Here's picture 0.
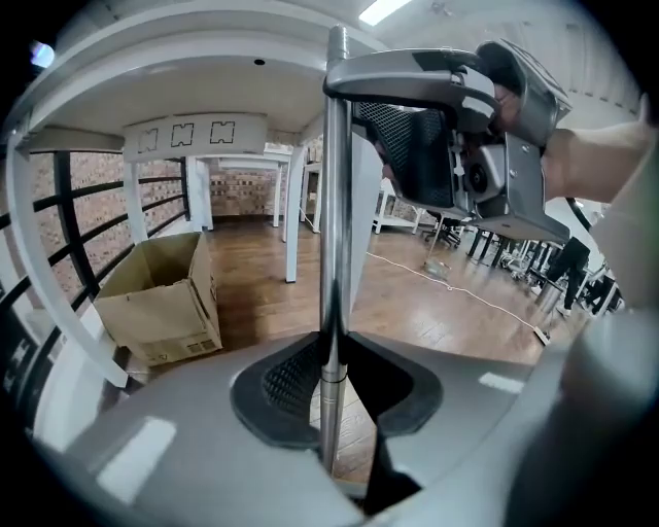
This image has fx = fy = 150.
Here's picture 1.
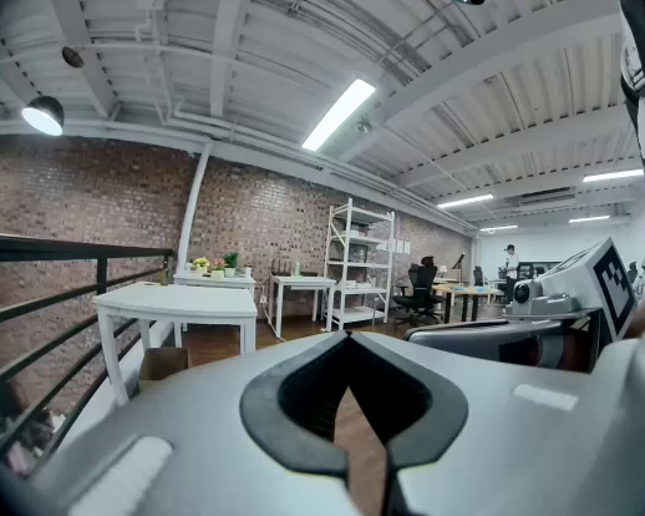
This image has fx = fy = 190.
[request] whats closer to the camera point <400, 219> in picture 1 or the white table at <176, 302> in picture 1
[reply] The white table at <176, 302> in picture 1
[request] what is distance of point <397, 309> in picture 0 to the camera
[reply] 0.774 m
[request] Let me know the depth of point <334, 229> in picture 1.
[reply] 3.098 m
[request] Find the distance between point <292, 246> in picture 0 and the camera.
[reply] 0.757 m
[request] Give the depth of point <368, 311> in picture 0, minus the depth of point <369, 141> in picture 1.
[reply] -1.382 m
